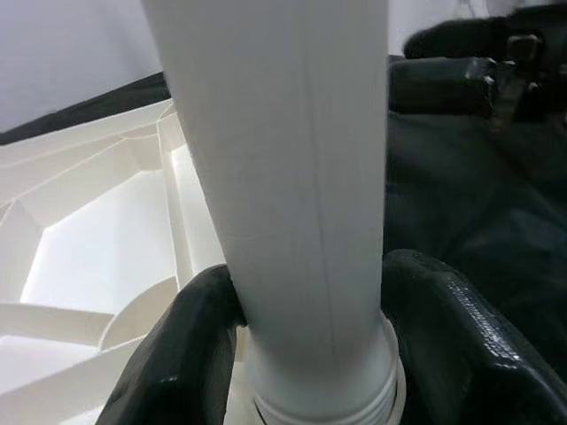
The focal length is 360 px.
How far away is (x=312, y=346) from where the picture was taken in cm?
7.9

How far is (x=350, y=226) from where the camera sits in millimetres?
64

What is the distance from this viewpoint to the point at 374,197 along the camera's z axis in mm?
65

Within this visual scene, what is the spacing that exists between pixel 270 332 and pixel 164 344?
0.026 meters

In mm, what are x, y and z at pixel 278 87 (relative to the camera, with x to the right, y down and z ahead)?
(-1, -18, 53)

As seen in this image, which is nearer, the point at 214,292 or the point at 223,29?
the point at 223,29

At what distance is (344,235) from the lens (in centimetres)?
6.5

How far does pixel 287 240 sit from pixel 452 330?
33 mm

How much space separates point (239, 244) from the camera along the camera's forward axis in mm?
70

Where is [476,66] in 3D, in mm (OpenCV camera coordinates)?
(75, -57, 142)

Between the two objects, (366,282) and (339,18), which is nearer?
(339,18)

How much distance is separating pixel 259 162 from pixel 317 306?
0.033 meters

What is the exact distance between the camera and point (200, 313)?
7.0 cm

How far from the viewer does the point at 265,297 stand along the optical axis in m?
0.076

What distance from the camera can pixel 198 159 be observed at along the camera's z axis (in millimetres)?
64

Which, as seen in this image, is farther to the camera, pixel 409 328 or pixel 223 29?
pixel 409 328

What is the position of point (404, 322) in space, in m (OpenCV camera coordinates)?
(0.026, 0.025, 0.079)

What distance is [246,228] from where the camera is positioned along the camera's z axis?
0.217ft

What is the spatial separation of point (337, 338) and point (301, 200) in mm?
35

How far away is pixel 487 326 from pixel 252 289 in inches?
1.75

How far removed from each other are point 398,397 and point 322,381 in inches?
0.89
